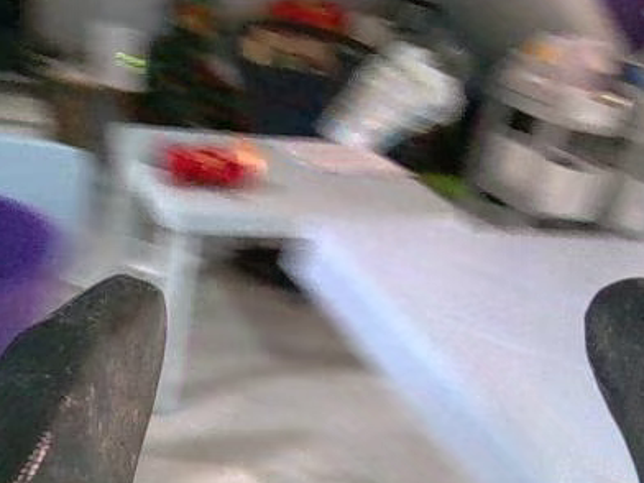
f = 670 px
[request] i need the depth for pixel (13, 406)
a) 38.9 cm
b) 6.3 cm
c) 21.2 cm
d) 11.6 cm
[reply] b)
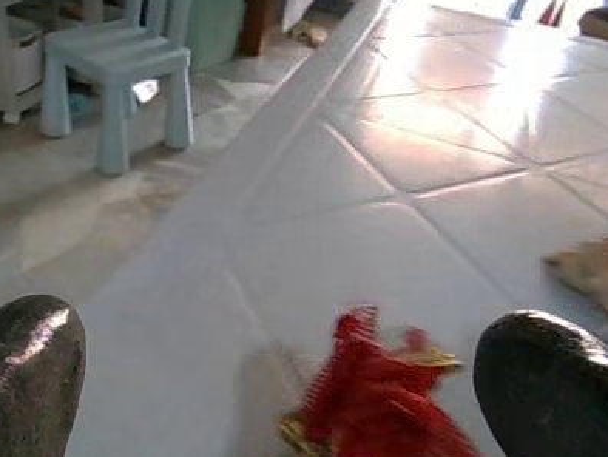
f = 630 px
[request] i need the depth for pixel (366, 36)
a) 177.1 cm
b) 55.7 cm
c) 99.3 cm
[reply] b)
